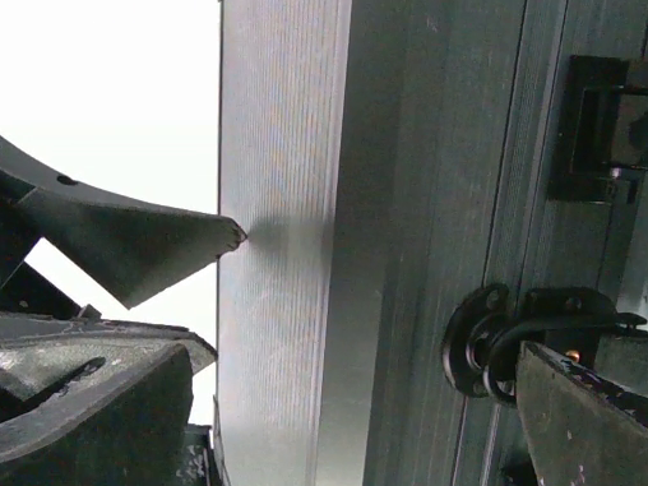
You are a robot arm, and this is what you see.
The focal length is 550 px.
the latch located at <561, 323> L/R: right
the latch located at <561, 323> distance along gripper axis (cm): 0.6
